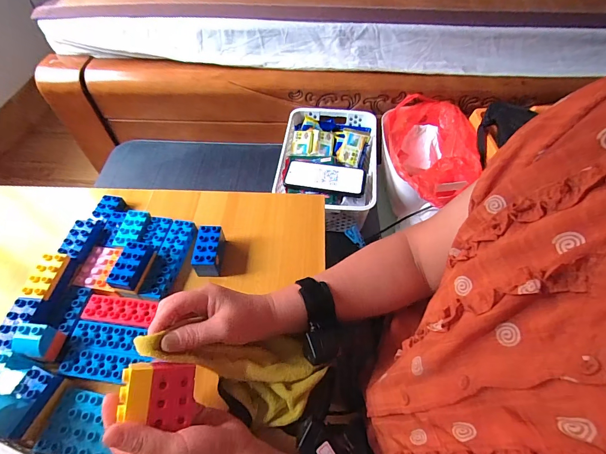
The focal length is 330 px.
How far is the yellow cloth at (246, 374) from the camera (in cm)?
35.8
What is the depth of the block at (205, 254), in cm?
47.1
